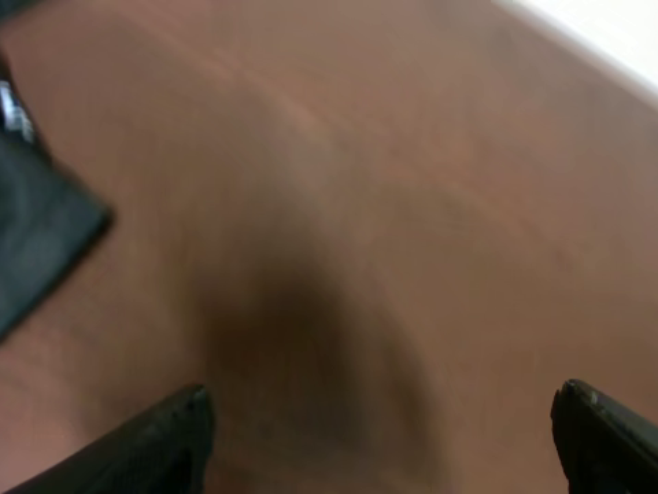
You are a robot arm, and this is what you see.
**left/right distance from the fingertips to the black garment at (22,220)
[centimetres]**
left by 13.5

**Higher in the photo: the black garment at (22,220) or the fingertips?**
the black garment at (22,220)

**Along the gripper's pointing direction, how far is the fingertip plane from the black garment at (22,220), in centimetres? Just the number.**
8.1

